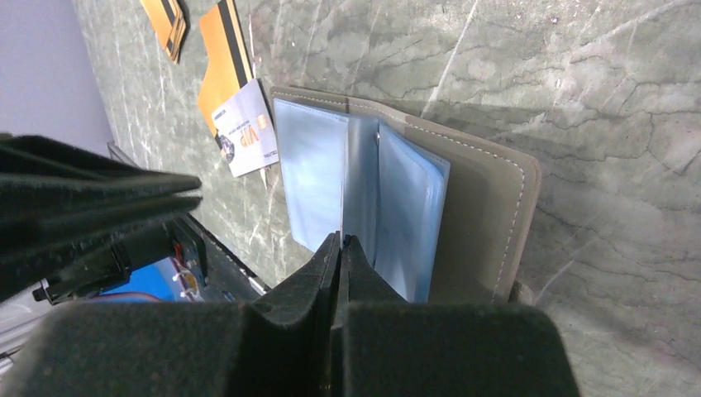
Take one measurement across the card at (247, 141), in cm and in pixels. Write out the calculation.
Physical size ≈ 5.4 cm
Edge pixels: (233, 95), (256, 169)
Apparent size = √((256 − 233)² + (169 − 95)²) = 77 px
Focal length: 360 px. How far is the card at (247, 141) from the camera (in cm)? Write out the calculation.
Distance from the camera = focal length × physical size / apparent size = 360 × 5.4 / 77 = 25.2 cm
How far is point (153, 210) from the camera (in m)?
0.167
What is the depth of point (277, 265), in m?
0.293
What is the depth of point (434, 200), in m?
0.134
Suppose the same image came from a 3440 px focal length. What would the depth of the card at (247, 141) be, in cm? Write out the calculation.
Distance from the camera = focal length × physical size / apparent size = 3440 × 5.4 / 77 = 241.2 cm
